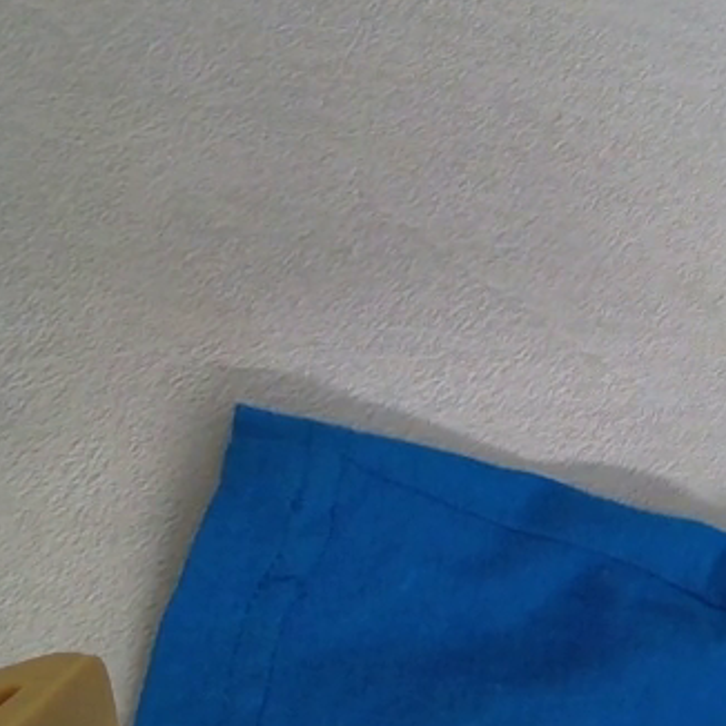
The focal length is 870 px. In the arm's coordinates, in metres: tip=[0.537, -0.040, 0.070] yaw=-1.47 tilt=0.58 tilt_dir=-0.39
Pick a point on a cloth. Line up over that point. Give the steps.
Cloth: at (446, 678)
Where the gripper would land: (341, 601)
Error right in the picture: about 0.017 m
Error up in the picture: about -0.014 m
Picture right, in the arm's axes = (cos(yaw), sin(yaw)) = (cos(-1.47), sin(-1.47)) = (0.101, -0.995)
Picture up, in the arm's axes = (-sin(yaw), cos(yaw)) = (0.995, 0.101)
Move = error right * picture right + error up * picture up = 0.017 * (0.101, -0.995) + (-0.014) * (0.995, 0.101) = (-0.012, -0.018) m
Target = tip + move = (0.537, -0.040) + (-0.012, -0.018) = (0.525, -0.058) m
Distance to move = sqrt((-0.012)^2 + (-0.018)^2) = 0.022 m
Already lined up (within 0.02 m)? 0.022 >= 0.02, so no
